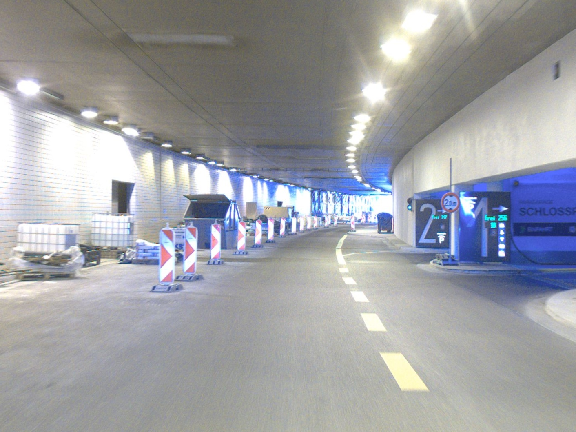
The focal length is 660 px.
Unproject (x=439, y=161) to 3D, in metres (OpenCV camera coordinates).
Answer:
(5.26, -1.81, 22.66)

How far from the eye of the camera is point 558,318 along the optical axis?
33.0 feet

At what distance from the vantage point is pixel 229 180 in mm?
47255

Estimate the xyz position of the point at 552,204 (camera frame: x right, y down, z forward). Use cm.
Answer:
(785, -33, 1939)

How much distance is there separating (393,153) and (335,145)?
4.36 meters

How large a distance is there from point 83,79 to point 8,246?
426 cm

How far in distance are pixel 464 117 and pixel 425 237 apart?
1119cm

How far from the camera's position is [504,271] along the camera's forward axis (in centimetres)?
1825

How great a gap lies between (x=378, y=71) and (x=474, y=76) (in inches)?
85.3

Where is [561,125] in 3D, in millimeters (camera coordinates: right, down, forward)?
(4742, -1490, 11327)

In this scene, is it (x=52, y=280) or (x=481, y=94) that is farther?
(x=481, y=94)

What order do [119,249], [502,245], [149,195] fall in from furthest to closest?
[149,195] → [119,249] → [502,245]

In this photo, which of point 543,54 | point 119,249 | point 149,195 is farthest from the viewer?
point 149,195

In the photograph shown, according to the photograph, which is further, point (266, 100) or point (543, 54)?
point (266, 100)

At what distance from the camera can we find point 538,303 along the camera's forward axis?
39.0ft

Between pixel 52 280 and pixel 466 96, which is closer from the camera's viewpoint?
pixel 52 280

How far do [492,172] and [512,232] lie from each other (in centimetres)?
498

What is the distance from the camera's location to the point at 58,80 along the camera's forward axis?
1577cm

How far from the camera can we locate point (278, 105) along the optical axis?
18962 millimetres

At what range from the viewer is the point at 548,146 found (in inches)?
470

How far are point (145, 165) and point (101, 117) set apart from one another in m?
6.51

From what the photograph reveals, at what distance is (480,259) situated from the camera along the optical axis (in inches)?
764

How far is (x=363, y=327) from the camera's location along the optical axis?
9.03 meters
